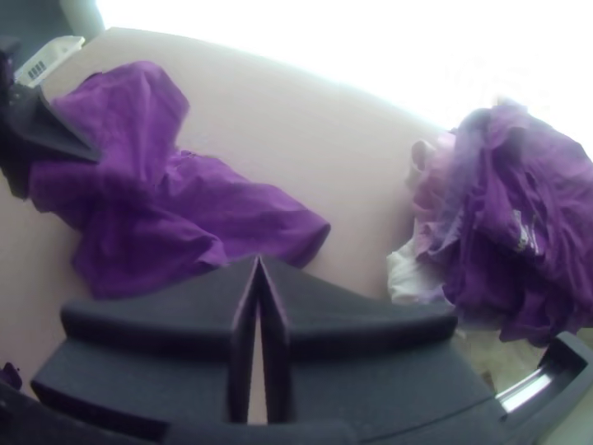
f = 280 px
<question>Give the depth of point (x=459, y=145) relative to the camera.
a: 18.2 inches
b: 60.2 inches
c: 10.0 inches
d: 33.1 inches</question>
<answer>c</answer>
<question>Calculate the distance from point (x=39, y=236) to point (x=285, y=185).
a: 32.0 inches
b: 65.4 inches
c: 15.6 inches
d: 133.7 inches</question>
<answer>c</answer>
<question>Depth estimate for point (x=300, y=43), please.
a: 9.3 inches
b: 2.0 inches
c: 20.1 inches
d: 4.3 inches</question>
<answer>c</answer>
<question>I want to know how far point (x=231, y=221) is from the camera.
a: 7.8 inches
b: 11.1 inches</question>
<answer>b</answer>
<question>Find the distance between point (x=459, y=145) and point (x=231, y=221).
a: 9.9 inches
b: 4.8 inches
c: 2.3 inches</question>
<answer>a</answer>
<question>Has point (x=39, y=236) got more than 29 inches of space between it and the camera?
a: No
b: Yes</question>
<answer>a</answer>
